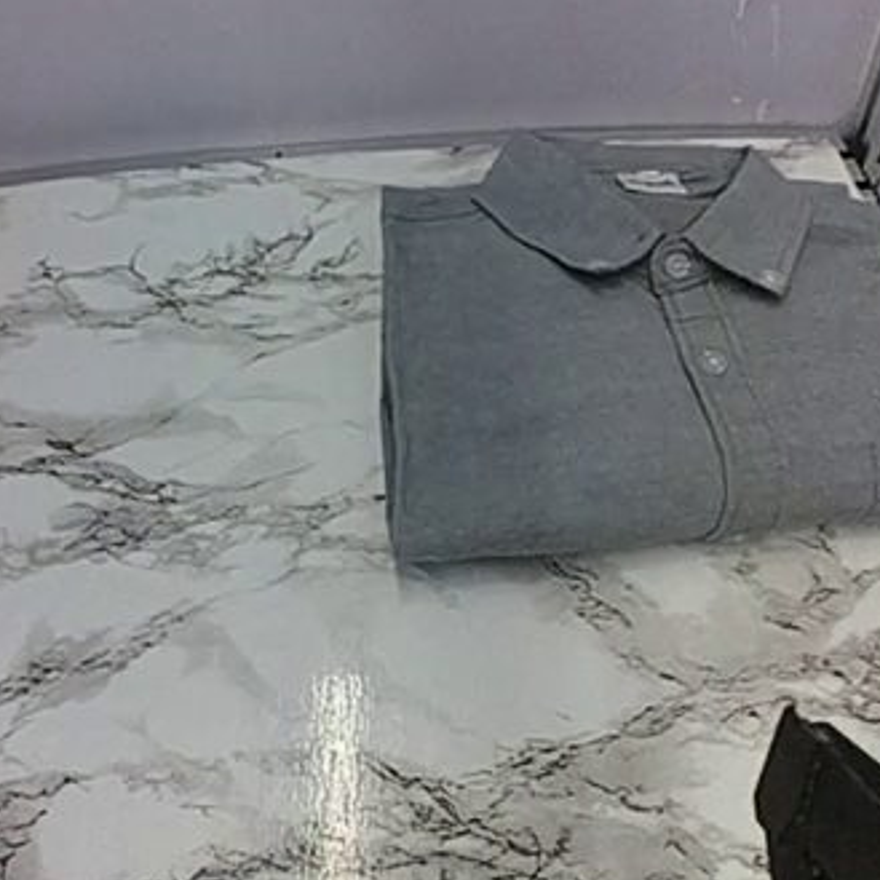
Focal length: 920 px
Would the gripper have to move left or right to meet the shirt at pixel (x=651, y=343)?
right
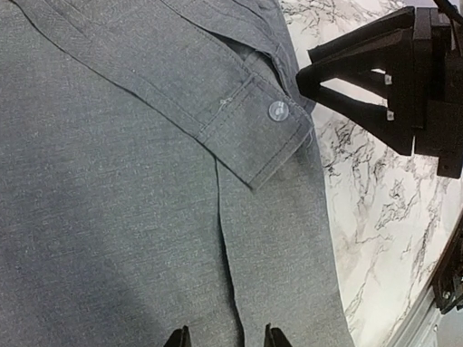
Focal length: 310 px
Would the gripper have to move left or right to meet the grey shirt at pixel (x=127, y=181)?
left
